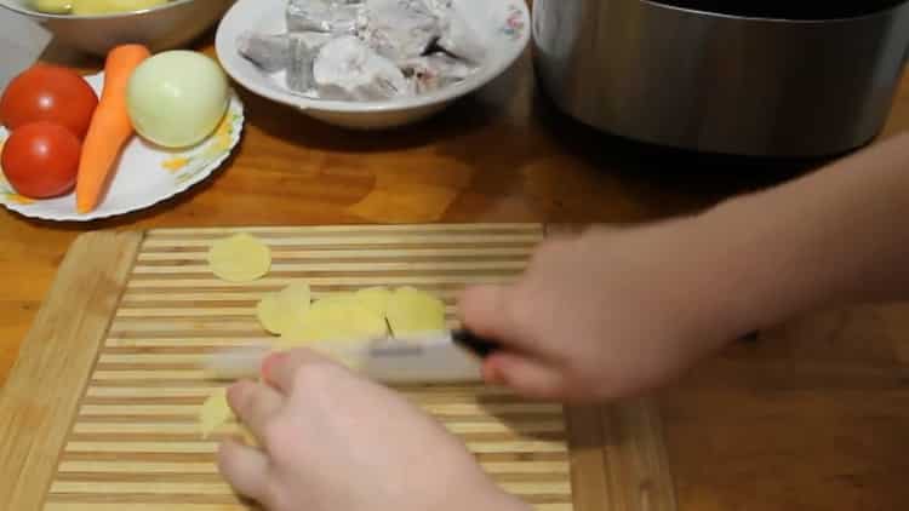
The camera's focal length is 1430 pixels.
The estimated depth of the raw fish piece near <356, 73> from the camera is 44.0 inches.
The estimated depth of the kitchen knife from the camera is 35.6 inches.
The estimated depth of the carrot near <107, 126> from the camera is 44.2 inches.
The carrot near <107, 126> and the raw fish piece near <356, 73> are 7.9 inches apart.
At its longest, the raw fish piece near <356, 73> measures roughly 3.0 inches.
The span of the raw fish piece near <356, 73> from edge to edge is 1.7 inches.
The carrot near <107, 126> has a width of 1.3 inches.
